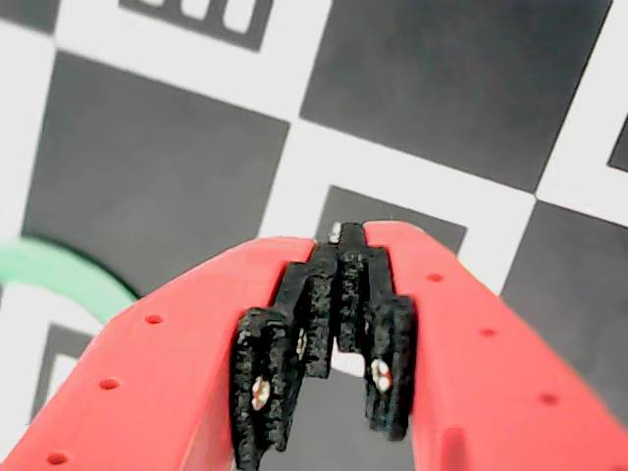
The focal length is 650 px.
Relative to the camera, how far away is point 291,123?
0.19 metres

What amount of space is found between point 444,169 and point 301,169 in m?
0.04

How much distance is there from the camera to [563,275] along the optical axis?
19.8 cm

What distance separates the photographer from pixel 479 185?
0.630ft

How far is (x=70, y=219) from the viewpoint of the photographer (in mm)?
208

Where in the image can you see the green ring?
[69, 275]

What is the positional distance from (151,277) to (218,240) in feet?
0.09

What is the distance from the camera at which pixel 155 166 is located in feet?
0.66

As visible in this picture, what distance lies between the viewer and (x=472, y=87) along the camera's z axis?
185 mm

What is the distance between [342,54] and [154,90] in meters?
0.06

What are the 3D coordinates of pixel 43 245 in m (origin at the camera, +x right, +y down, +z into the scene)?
(-0.099, 0.005, 0.212)

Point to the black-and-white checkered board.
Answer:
(431, 88)

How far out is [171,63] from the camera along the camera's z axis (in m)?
0.19

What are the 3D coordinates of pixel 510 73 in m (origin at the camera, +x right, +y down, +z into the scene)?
(0.050, -0.046, 0.182)

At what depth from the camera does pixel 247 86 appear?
19.0cm

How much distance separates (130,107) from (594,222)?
0.479 ft
